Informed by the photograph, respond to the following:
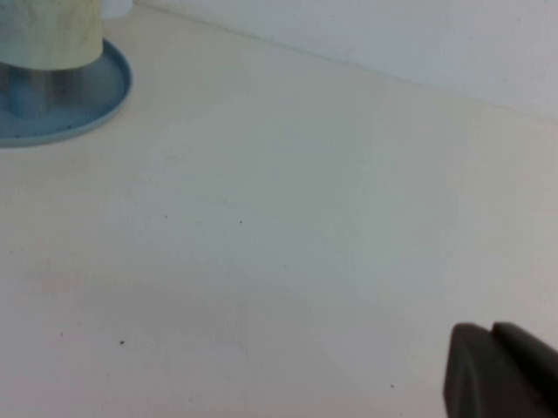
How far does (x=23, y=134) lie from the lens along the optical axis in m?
0.350

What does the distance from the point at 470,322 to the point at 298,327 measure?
0.369ft

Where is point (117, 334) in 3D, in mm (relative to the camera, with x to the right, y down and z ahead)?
(-80, 57, 266)

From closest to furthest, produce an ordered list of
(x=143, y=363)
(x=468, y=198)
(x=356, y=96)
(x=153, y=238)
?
(x=143, y=363), (x=153, y=238), (x=468, y=198), (x=356, y=96)

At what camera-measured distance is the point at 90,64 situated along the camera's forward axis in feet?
1.386

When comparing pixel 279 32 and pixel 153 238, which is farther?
pixel 279 32

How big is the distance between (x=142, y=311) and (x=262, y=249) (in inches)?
3.37

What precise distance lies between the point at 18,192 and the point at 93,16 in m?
0.114

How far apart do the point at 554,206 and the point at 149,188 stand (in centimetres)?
32.9

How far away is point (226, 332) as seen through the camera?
0.282 meters

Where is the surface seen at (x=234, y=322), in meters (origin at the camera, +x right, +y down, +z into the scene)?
(-0.023, 0.056, 0.287)

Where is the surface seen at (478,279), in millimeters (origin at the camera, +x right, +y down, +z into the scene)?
(135, 40, 359)

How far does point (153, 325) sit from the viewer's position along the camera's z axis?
27.4 cm

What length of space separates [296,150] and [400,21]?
19.2cm

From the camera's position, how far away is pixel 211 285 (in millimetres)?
301

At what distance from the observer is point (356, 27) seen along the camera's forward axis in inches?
20.24

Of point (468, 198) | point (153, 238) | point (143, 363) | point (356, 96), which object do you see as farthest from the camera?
point (356, 96)

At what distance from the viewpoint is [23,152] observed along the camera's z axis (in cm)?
33.9

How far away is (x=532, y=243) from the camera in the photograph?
40.1 cm

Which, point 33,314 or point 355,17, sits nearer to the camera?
point 33,314

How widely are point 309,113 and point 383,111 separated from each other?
0.252 feet

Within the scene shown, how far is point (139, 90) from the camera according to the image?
417 mm

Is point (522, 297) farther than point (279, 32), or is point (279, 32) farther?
point (279, 32)
